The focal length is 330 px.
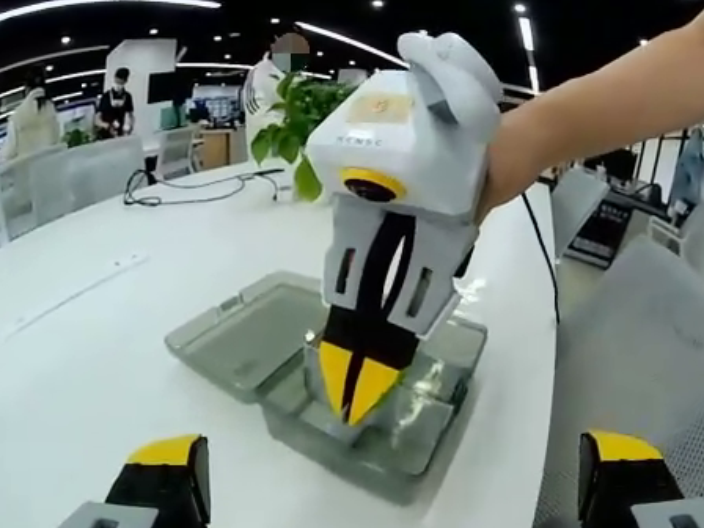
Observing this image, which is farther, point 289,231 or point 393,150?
point 289,231

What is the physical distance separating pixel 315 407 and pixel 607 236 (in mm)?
3076

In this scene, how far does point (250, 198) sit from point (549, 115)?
27.54 inches

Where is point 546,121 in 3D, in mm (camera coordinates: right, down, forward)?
(122, -96, 174)

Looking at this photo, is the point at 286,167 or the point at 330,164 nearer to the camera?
the point at 330,164

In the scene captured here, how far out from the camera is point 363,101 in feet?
0.391

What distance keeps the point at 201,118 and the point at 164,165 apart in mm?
2679

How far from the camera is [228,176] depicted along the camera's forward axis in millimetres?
1030

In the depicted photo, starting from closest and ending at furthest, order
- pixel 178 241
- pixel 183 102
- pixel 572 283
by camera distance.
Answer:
pixel 178 241 → pixel 572 283 → pixel 183 102

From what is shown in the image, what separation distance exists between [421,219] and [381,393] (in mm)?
93

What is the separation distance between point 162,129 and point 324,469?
381.2 cm

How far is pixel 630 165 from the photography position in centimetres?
234.7

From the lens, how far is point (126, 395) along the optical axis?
0.721 feet

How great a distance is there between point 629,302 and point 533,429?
165 millimetres

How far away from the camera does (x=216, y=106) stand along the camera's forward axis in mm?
4550

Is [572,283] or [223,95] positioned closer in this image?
[572,283]

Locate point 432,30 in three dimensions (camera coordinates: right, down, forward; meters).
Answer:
(1.049, -3.467, 3.878)

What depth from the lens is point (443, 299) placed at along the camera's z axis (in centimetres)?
15.7

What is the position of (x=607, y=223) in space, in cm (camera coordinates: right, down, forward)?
(219.8, -41.0, 224.9)

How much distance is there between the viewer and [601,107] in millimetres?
157

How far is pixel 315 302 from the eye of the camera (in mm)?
324

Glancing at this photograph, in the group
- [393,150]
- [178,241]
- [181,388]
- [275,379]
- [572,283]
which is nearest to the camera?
[393,150]

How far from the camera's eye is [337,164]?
12.4 cm
